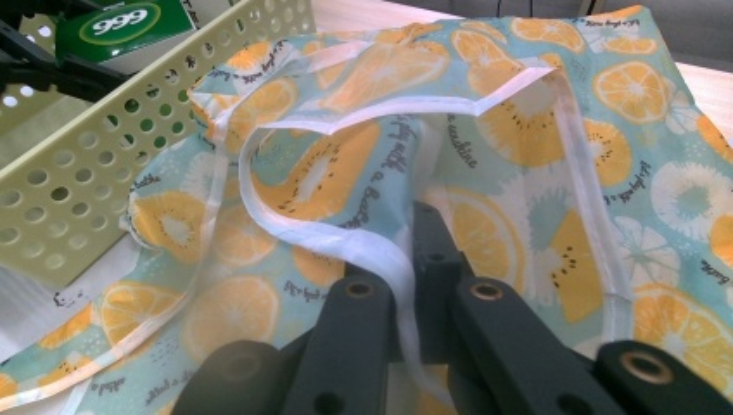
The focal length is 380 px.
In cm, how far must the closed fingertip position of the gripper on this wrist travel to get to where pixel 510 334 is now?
5.5

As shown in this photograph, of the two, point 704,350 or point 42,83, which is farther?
point 42,83

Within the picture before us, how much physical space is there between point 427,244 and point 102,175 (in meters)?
0.215

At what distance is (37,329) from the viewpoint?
8.69 inches

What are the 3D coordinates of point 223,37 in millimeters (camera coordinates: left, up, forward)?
(94, 112, 247)

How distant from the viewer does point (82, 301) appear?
227mm

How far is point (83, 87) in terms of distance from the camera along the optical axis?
0.745 feet

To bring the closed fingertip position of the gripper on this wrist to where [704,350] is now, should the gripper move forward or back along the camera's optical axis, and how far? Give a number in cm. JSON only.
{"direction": "forward", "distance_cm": 4.9}

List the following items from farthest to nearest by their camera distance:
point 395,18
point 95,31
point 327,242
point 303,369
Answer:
1. point 395,18
2. point 95,31
3. point 327,242
4. point 303,369

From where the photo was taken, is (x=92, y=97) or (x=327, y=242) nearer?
(x=327, y=242)

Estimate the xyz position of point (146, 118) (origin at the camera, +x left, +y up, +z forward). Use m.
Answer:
(0.133, 0.053, 0.226)

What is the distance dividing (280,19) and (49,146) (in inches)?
6.82

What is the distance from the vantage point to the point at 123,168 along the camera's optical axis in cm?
22.8

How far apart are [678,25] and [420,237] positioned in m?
1.673

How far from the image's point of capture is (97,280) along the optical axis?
0.770 feet

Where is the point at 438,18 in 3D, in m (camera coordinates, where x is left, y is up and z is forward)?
(-0.074, 0.193, 0.383)

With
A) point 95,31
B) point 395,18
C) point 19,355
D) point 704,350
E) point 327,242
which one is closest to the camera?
point 327,242

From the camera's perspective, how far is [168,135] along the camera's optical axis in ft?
0.800

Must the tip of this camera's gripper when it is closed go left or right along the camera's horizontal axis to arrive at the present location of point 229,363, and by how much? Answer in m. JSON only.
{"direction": "left", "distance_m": 0.030}

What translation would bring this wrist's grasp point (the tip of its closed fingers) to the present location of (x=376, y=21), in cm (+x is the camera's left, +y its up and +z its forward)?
(-0.2, 20.6, 29.2)

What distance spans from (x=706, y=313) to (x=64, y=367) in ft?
1.035

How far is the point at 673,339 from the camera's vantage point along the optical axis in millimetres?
162

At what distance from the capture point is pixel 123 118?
21.4cm

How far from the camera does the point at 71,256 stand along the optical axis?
8.90 inches

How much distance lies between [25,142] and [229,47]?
0.221m

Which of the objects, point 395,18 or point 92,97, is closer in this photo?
point 92,97

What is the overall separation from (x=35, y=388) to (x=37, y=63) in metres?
0.177
